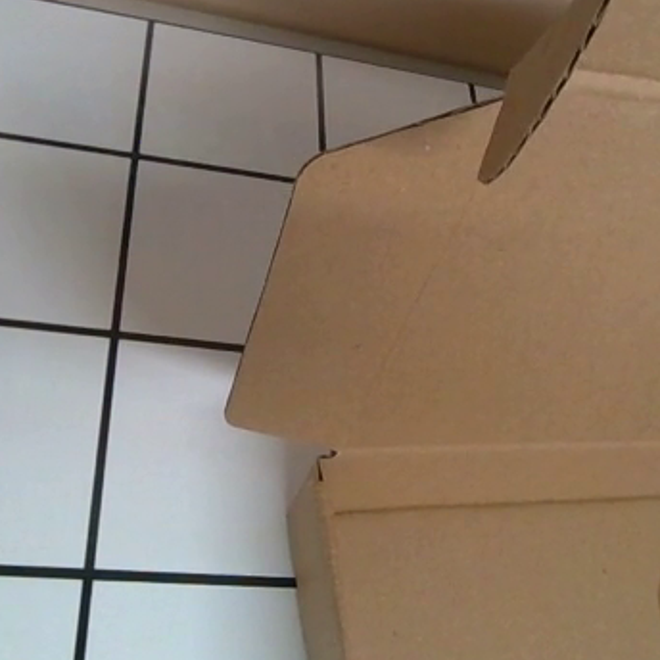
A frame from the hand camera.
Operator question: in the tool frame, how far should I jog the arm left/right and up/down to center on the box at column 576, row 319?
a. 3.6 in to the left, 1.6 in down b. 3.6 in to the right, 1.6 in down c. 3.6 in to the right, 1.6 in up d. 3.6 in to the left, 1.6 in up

b

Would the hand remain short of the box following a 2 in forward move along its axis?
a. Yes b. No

a

